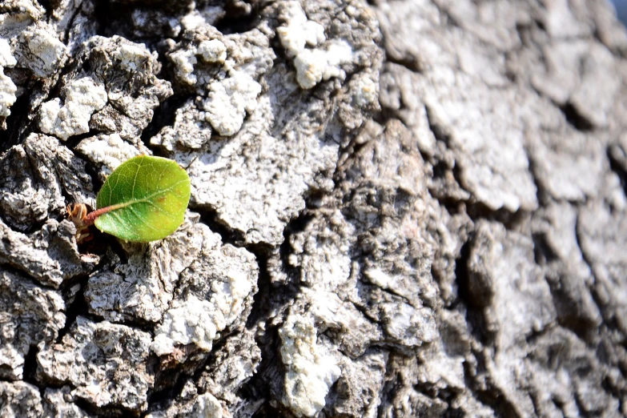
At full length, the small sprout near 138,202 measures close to 0.027 m.
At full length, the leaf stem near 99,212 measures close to 0.011 m.
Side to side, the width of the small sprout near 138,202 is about 0.018 m.
